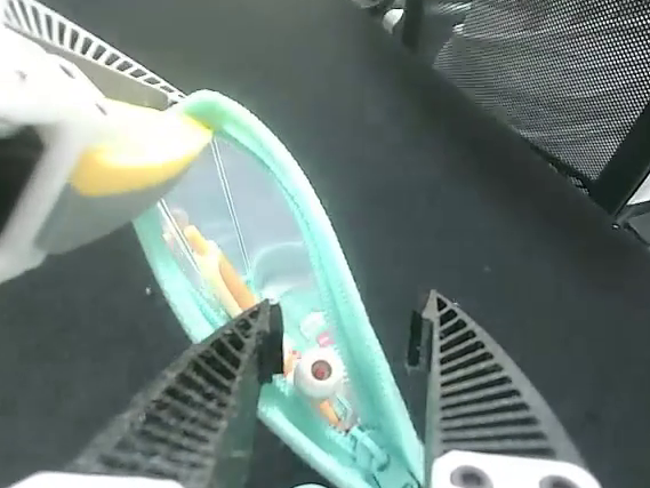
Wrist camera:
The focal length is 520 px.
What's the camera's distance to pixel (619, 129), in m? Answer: ~0.581 meters.
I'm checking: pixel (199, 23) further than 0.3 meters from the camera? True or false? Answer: True.
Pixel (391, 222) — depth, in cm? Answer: ~41.0 centimeters.
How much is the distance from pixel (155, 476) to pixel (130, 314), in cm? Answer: ~25.9 centimeters.
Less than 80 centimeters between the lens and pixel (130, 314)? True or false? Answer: True.
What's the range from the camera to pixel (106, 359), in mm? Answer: ~303 millimeters.
